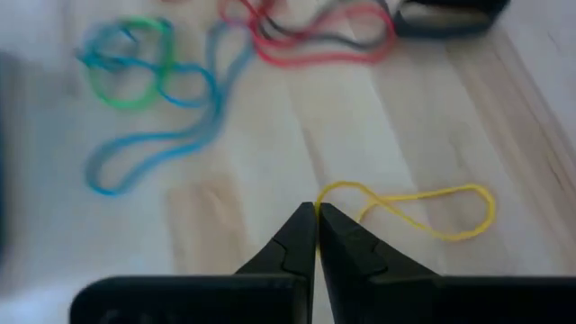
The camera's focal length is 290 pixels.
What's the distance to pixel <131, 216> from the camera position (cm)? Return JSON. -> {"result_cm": 16.3}
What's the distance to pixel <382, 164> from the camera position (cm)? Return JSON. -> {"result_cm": 15.2}
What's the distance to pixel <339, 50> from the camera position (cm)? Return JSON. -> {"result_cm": 17.0}
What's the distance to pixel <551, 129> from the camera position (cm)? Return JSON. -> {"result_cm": 14.5}
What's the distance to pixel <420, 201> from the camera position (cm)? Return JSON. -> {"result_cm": 14.5}
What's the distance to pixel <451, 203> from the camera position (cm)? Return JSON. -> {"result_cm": 14.3}
